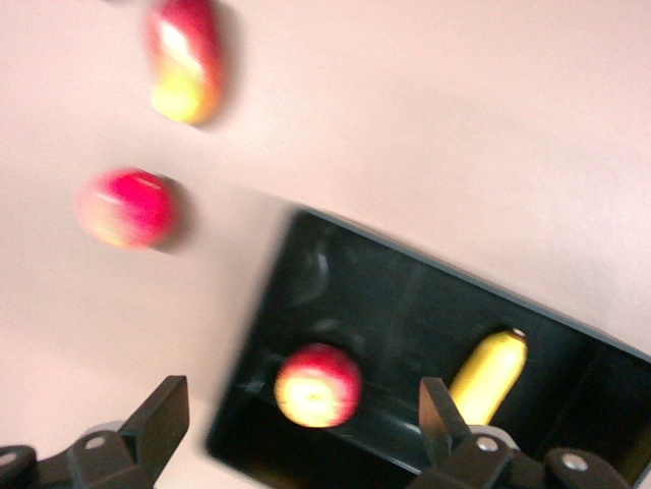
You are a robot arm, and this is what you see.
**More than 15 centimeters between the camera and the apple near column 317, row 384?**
yes

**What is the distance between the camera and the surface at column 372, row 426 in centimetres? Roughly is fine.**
42

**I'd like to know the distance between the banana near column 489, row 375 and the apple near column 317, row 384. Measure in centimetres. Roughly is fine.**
15

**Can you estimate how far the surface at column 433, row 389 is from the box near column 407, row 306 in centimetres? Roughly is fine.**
26

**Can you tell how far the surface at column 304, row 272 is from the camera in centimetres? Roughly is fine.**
41

